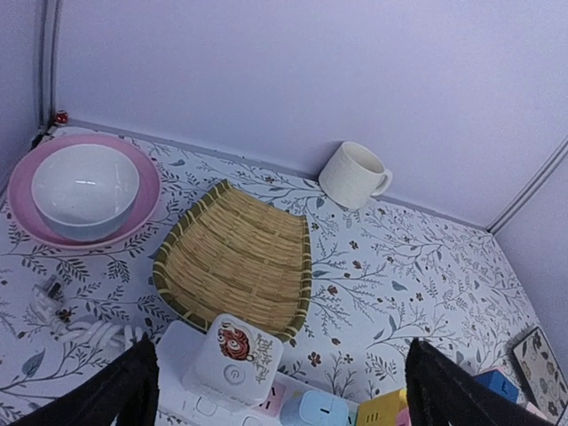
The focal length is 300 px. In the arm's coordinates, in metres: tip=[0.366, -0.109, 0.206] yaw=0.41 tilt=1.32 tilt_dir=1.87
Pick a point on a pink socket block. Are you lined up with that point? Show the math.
Pink socket block: at (271, 407)
Going straight down, the gripper lands at: (199, 420)
Error right in the picture ~ 0.061 m
Error up in the picture ~ 0.019 m
Picture right, in the arm's axes = (cos(yaw), sin(yaw)) = (cos(0.41), sin(0.41)) = (0.917, 0.399)
Picture up, in the arm's axes = (-sin(yaw), cos(yaw)) = (-0.399, 0.917)
Move = error right * picture right + error up * picture up = 0.061 * (0.917, 0.399) + 0.019 * (-0.399, 0.917) = (0.048, 0.042) m
Goal = tip + move = (0.366, -0.109) + (0.048, 0.042) = (0.414, -0.067) m
Distance to move = sqrt(0.048**2 + 0.042**2) = 0.064 m
Lined up (within 0.02 m)? 0.064 >= 0.02, so no
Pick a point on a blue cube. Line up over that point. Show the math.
Blue cube: at (492, 379)
Going straight down, the gripper lands at: (199, 420)
Error right in the picture ~ 0.308 m
Error up in the picture ~ 0.025 m
Picture right, in the arm's axes = (cos(yaw), sin(yaw)) = (cos(0.41), sin(0.41)) = (0.917, 0.399)
Picture up, in the arm's axes = (-sin(yaw), cos(yaw)) = (-0.399, 0.917)
Move = error right * picture right + error up * picture up = 0.308 * (0.917, 0.399) + 0.025 * (-0.399, 0.917) = (0.272, 0.146) m
Goal = tip + move = (0.366, -0.109) + (0.272, 0.146) = (0.638, 0.037) m
Distance to move = sqrt(0.272**2 + 0.146**2) = 0.309 m
Already lined up (within 0.02 m)? 0.309 >= 0.02, so no
